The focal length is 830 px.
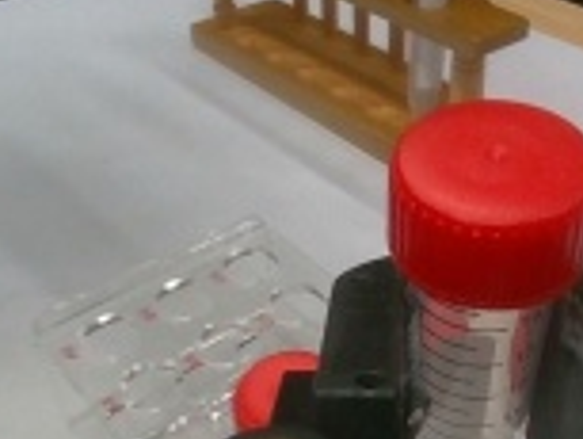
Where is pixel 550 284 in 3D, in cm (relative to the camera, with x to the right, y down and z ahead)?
(2.3, 0.6, 7.1)

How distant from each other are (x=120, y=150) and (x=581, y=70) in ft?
0.908

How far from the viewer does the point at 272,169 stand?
431 millimetres

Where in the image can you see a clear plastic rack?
(165, 330)

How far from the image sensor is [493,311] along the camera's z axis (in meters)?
0.073

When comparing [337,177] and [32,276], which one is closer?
[32,276]

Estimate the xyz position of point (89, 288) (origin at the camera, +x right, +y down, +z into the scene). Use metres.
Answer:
(-0.085, 0.030, 0.368)

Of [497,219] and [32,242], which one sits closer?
[497,219]

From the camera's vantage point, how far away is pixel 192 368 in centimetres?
22.7

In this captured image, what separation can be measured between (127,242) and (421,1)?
0.563ft

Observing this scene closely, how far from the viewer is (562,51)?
1.709 feet

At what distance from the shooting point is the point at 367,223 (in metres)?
0.390

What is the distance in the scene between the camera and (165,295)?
0.830 feet

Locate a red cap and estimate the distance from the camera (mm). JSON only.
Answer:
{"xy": [493, 200], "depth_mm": 67}

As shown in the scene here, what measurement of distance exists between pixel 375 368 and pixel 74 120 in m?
0.436

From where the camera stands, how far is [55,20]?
1.965 ft

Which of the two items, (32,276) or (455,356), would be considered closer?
(455,356)

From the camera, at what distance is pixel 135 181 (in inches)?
17.04

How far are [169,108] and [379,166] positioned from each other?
13.4 cm
